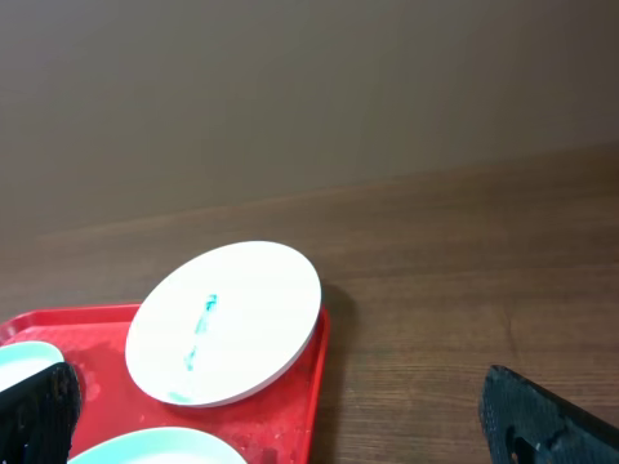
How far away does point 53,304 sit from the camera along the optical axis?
20.21 inches

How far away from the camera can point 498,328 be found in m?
0.33

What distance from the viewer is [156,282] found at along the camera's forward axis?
0.50 m

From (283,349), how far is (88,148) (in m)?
0.50

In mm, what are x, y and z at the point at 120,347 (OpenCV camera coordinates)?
(-190, 116, 406)

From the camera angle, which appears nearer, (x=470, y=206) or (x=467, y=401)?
(x=467, y=401)

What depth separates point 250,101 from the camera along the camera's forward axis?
22.54 inches

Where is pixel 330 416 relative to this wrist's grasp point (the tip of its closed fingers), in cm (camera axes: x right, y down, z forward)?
(2.1, 9.5, 20.0)

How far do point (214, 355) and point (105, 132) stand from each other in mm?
436

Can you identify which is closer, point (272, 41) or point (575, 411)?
point (575, 411)

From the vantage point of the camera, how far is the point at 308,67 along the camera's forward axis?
0.54 meters

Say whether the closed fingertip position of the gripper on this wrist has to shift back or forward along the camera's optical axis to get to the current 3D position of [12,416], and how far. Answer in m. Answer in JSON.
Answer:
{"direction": "back", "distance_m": 0.026}

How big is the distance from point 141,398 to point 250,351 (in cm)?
10.0

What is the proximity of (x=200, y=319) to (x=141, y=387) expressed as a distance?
8.7 centimetres

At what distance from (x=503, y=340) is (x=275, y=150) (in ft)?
1.31

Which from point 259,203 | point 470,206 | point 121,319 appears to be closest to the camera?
point 121,319

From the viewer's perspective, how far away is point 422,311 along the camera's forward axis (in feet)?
1.20

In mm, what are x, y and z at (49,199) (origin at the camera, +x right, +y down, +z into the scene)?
(-454, -58, 697)

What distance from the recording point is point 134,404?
33.8cm

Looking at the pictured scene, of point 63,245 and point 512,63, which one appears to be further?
point 63,245

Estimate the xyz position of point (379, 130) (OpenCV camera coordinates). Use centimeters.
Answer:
(9.4, -13.8, 57.7)

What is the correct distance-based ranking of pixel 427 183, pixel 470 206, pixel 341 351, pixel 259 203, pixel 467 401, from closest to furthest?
pixel 467 401 < pixel 341 351 < pixel 470 206 < pixel 427 183 < pixel 259 203

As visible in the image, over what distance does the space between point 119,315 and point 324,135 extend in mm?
352

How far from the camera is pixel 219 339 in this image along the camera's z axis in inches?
14.62

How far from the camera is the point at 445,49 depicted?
518 millimetres

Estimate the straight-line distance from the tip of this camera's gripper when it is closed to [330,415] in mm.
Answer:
223

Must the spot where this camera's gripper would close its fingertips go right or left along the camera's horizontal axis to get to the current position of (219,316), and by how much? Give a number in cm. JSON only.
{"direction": "left", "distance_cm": 7.9}
